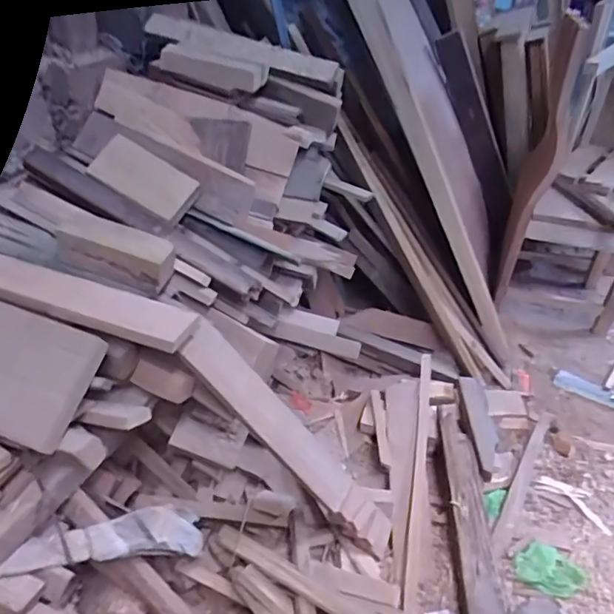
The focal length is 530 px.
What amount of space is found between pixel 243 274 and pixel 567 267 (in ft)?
6.465

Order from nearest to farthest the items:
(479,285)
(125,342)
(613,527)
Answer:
(125,342) → (613,527) → (479,285)

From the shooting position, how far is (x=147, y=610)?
102.6cm

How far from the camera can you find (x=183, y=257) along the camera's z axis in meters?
1.057

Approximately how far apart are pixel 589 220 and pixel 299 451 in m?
1.402

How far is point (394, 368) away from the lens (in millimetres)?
1744

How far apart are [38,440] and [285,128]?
82.4 centimetres

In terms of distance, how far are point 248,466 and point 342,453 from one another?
0.871 ft

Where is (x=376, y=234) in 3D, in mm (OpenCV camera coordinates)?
(213, -222, 1604)

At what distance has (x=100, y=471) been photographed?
1097 millimetres

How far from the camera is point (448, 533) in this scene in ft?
4.026

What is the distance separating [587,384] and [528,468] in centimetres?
64.4

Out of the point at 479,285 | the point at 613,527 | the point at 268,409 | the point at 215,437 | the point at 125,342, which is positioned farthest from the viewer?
the point at 479,285

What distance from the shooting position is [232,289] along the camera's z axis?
109.1 cm

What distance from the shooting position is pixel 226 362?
3.280ft

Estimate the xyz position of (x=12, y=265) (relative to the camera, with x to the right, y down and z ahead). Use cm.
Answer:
(-53.3, -7.4, 95.4)

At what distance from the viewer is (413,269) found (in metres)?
1.657

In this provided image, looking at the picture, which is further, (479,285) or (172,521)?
(479,285)

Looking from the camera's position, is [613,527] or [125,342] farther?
[613,527]

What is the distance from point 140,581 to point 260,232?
0.747 metres

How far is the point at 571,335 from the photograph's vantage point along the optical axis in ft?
7.208

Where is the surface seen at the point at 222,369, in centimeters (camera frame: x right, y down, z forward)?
(-15.9, 11.7, 98.7)
